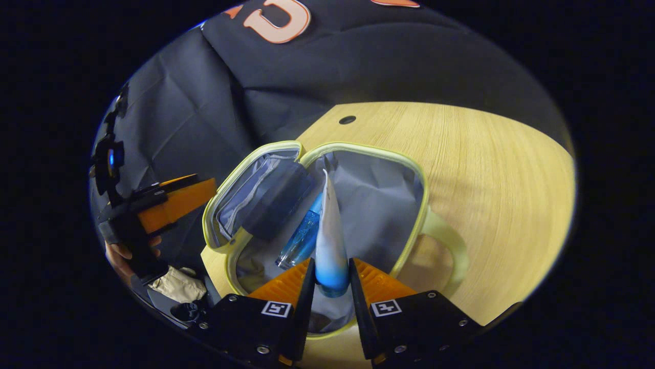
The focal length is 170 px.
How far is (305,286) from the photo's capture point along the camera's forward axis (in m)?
0.095

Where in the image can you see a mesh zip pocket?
(258,189)

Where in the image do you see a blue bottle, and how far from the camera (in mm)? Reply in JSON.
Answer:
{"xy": [303, 237], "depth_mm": 226}

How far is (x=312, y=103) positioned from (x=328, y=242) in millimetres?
630

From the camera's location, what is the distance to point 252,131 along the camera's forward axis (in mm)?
765

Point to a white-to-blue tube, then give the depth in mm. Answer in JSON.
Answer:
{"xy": [330, 241], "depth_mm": 122}

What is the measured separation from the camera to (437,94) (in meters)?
0.300

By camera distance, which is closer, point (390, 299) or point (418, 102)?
point (390, 299)

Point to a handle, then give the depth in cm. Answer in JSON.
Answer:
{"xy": [453, 246], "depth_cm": 15.6}

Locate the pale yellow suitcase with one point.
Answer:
(417, 205)

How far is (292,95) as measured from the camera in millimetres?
566

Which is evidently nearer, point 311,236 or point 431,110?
point 311,236

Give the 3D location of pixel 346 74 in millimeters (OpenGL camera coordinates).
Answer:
(51, 391, -383)

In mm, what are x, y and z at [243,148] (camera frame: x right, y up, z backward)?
(-452, 238, -752)

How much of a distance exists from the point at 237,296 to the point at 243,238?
17.5 centimetres

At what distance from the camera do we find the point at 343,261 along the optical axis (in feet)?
0.397

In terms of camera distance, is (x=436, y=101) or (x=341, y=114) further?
(x=341, y=114)

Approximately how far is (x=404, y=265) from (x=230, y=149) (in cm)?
87.5

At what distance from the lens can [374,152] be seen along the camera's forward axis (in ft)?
0.737

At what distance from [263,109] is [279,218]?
2.270 feet

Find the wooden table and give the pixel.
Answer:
[486, 168]

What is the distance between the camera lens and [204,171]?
64.9cm

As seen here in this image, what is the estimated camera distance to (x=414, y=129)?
31.8cm
